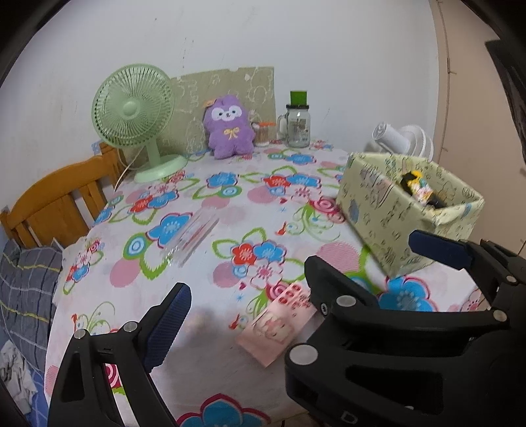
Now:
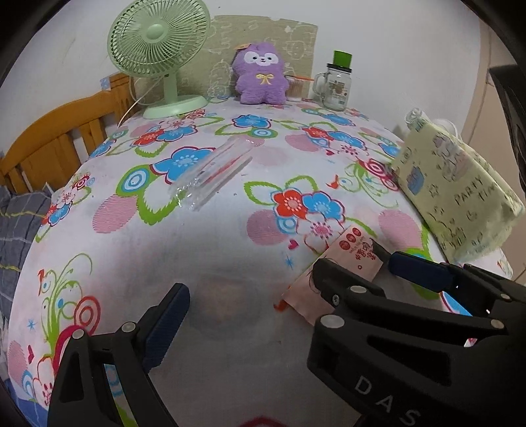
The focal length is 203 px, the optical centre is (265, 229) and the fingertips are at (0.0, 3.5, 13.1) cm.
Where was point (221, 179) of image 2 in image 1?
[195, 242]
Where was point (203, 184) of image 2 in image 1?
[182, 249]
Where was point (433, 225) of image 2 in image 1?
[371, 247]
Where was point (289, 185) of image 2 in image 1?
[244, 239]
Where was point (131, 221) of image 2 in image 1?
[137, 278]
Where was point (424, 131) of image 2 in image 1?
[353, 167]
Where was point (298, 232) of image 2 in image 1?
[247, 276]
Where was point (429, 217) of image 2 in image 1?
[367, 241]
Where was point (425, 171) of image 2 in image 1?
[359, 202]
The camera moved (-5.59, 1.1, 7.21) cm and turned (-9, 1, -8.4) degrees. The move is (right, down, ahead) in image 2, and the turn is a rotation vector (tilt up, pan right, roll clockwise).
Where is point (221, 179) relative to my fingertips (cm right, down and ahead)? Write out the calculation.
Match in image 1: (195, 242)
Lens distortion: too large to triangulate
Estimated depth ≈ 18.5 cm
Right of the camera ≈ -4.1 cm
Down from the camera ≈ -4.8 cm
From the fingertips = (right, down, depth) - fingertips = (-4.1, -4.8, 18.5) - (0.0, 3.5, 13.1) = (-4.1, -8.3, 5.4) cm
If I closed now, would that point be between the fingertips? no
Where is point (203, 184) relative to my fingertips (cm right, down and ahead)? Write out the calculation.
Match in image 1: (182, 249)
Lens distortion: too large to triangulate
Estimated depth ≈ 17.8 cm
Right of the camera ≈ -5.7 cm
Down from the camera ≈ -4.2 cm
From the fingertips = (right, down, depth) - fingertips = (-5.7, -4.2, 17.8) - (0.0, 3.5, 13.1) = (-5.7, -7.7, 4.7) cm
If I closed now, would that point be between the fingertips? no
